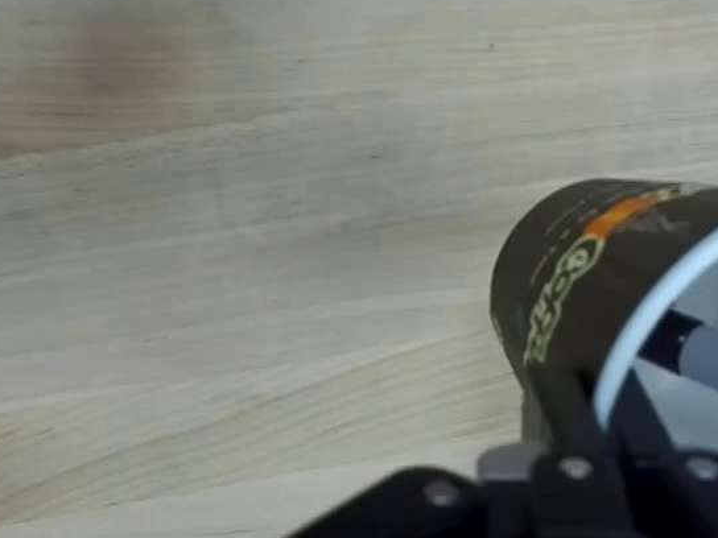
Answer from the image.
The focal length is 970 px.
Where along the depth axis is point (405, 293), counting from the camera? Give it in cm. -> approximately 33 cm
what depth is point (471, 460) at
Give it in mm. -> approximately 352 mm
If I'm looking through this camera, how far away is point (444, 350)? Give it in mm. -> approximately 339 mm
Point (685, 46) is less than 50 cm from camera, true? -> yes
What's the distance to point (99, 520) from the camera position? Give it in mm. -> approximately 351 mm
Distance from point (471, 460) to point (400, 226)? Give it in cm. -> approximately 9 cm
